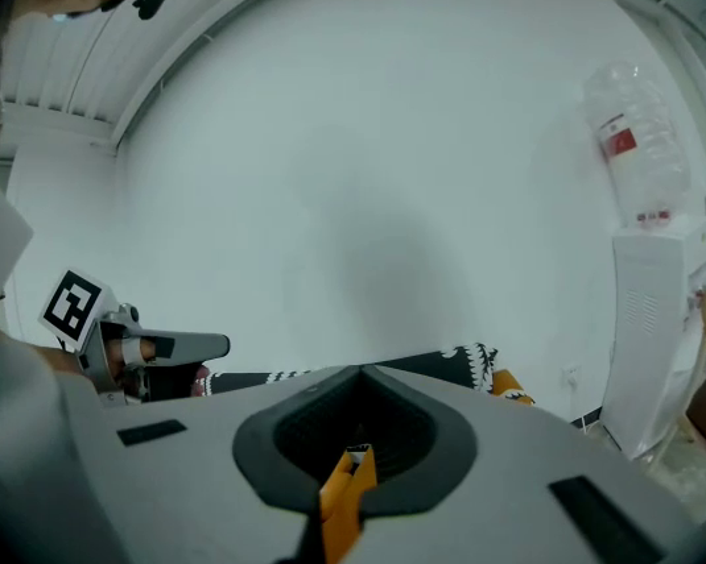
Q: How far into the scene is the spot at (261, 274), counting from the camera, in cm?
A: ~71.1 cm
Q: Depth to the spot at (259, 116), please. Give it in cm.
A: ~60.9 cm
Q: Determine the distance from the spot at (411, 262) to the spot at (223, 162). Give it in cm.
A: ~86.2 cm
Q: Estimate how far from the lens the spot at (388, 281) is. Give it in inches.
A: ~23.3 in
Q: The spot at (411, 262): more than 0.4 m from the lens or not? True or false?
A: true
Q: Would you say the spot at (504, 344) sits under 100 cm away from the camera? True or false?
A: true
